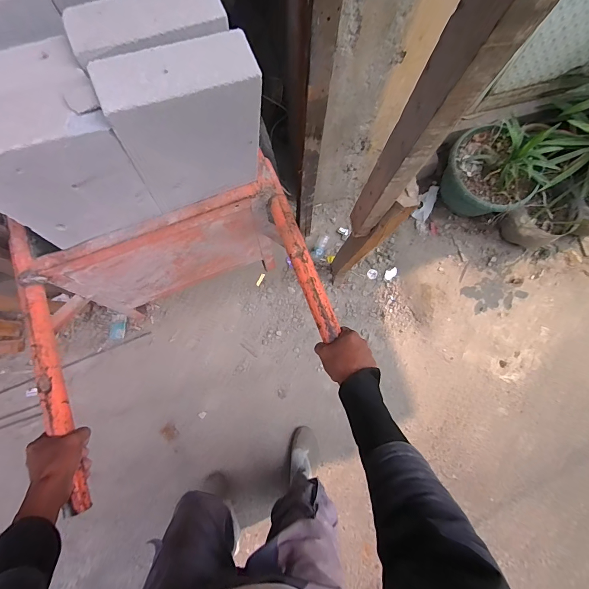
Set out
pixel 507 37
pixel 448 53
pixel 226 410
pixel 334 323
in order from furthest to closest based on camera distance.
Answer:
pixel 226 410, pixel 334 323, pixel 448 53, pixel 507 37

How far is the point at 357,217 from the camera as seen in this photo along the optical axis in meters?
0.701

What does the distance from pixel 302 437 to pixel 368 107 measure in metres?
1.116

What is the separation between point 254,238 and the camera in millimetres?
848

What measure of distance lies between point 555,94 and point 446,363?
1093 mm

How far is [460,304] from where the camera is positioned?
139.8cm

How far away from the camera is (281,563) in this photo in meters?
0.636

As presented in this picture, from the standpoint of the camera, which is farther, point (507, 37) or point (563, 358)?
point (563, 358)

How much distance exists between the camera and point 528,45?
1.044m

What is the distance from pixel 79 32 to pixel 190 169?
0.210m

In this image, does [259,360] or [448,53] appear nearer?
[448,53]

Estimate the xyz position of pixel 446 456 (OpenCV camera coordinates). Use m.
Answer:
(0.566, 0.602, 1.293)

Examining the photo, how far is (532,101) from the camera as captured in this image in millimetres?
1298

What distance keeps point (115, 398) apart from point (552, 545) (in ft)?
5.530

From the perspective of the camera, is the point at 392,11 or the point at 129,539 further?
the point at 129,539

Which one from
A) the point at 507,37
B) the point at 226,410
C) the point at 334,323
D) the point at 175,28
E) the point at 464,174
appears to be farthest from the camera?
the point at 226,410

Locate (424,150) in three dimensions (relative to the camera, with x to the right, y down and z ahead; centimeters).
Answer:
(15.3, -17.1, 40.1)

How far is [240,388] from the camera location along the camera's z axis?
1363mm

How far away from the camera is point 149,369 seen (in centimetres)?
136.6

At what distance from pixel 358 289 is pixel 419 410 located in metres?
0.525

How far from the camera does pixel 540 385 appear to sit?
133.0 centimetres

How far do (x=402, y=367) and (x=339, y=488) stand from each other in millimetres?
506

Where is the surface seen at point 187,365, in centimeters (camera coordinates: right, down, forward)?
(-42.8, 28.1, 136.9)
